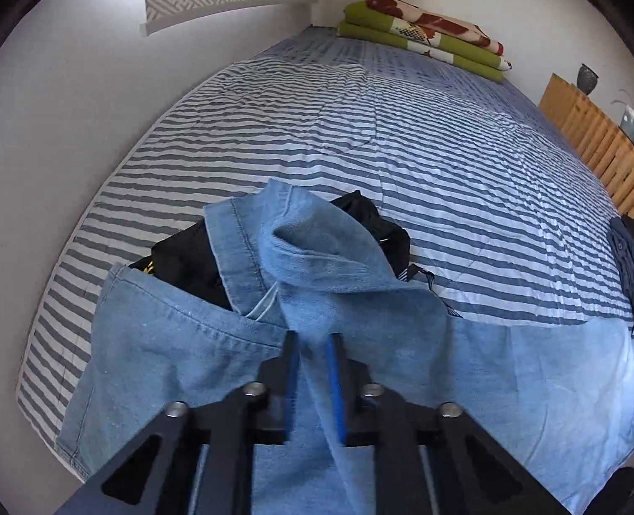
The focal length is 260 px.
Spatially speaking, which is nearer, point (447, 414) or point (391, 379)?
point (447, 414)

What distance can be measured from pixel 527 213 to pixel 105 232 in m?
0.604

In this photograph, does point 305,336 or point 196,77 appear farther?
point 196,77

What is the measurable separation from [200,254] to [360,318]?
5.52 inches

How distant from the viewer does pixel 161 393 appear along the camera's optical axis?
146mm

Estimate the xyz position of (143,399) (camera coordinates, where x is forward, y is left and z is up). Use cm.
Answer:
(14.5, 13.8, -11.2)

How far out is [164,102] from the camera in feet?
1.328

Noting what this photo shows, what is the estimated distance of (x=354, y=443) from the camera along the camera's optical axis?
0.062 m

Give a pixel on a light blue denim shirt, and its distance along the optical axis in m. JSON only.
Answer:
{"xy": [177, 354], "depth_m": 0.163}

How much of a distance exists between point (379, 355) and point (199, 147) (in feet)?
1.188

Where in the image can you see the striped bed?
(395, 153)

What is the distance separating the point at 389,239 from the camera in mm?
221

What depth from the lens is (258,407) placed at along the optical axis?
0.226 feet

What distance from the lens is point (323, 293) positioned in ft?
0.447

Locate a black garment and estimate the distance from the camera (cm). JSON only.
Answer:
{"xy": [186, 262], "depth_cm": 19.7}

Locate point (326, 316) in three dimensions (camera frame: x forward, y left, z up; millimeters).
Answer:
(133, -5, -31)

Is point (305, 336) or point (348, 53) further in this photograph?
point (348, 53)

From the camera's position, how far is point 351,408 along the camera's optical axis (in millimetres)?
68

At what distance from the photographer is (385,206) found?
11.11 inches

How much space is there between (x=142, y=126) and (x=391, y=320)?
21.33 inches
